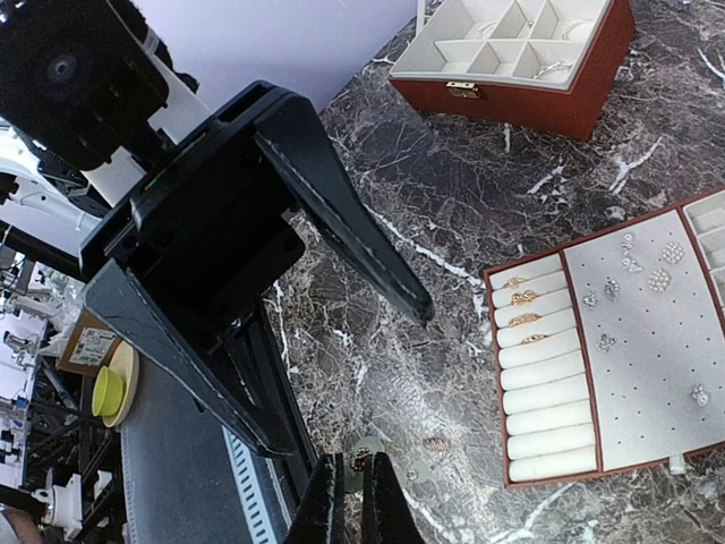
**Question:** distance from camera to the spot at column 92, row 508?
a. 24 inches
b. 47 inches
**Answer:** a. 24 inches

**Question:** Camera-to-spot at column 190, row 67 range?
a. 15 inches
b. 21 inches
c. 10 inches
d. 7 inches
**Answer:** b. 21 inches

**Question:** Need the closer of the spot at column 69, row 85 and the spot at column 176, row 170 to the camera.
a. the spot at column 176, row 170
b. the spot at column 69, row 85
**Answer:** b. the spot at column 69, row 85

**Question:** how far behind the spot at column 355, row 314, depth-wise, is the spot at column 50, row 389?
a. 140 inches
b. 98 inches
**Answer:** b. 98 inches

**Question:** Tell me the distance between the spot at column 69, row 85 and the spot at column 50, row 389.
a. 261 inches
b. 164 inches
c. 665 inches
d. 417 inches
**Answer:** b. 164 inches

**Question:** distance from camera to the spot at column 569, row 57?
a. 23 inches
b. 6 inches
c. 3 inches
d. 12 inches
**Answer:** d. 12 inches

